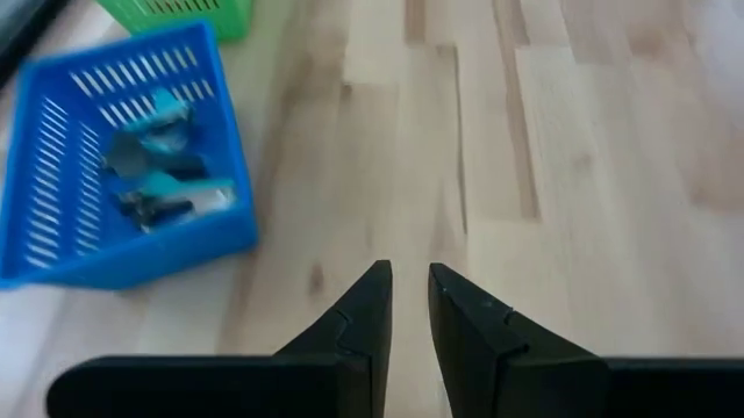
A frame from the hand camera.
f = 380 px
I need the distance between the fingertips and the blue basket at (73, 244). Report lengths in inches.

roughly 7.8 inches

